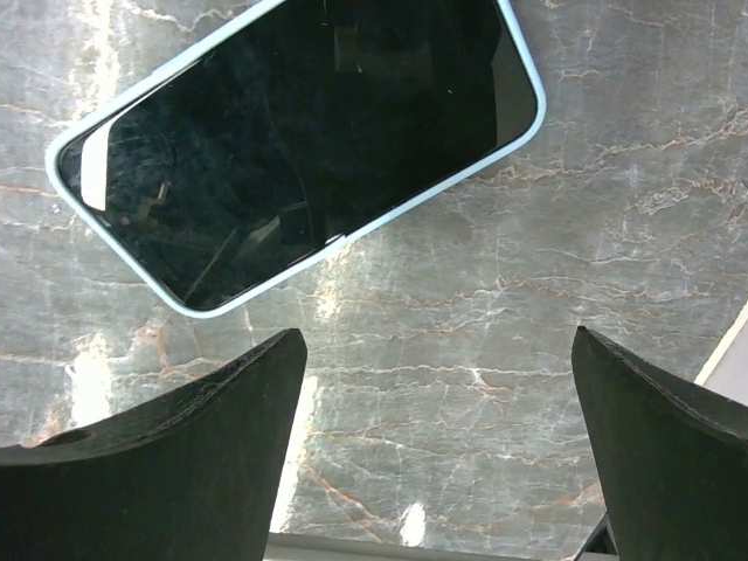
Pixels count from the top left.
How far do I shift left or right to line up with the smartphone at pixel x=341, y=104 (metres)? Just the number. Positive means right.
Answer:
-0.030
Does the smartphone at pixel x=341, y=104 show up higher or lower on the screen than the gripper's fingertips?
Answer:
higher
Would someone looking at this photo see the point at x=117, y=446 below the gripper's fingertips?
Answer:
yes
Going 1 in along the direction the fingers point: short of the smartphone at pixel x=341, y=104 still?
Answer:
yes
